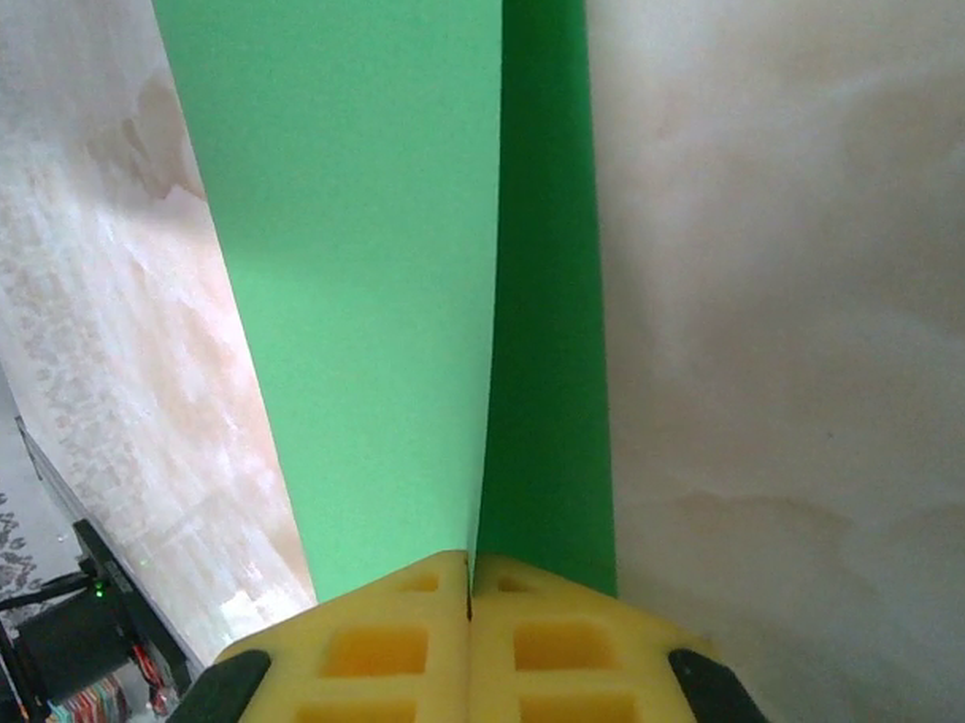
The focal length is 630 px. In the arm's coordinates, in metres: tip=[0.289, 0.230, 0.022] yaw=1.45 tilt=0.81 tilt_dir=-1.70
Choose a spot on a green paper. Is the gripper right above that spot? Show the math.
Green paper: pixel (340, 84)
Going straight down, the gripper lands at: (513, 549)
Error right in the image ≈ -0.035 m
Error up in the image ≈ 0.067 m
Image right, in the arm's axes = (cos(yaw), sin(yaw)) = (cos(1.45), sin(1.45)) = (0.121, 0.993)
Image up, in the arm's axes = (-sin(yaw), cos(yaw)) = (-0.993, 0.121)
Move = error right × image right + error up × image up = -0.035 × (0.121, 0.993) + 0.067 × (-0.993, 0.121) = (-0.071, -0.027) m
New position = tip + move = (0.289, 0.230) + (-0.071, -0.027) = (0.218, 0.203) m
Length of the move = √((-0.071)² + (-0.027)²) = 0.076 m
Lined up (within 0.02 m)? 0.076 ≥ 0.02, so no
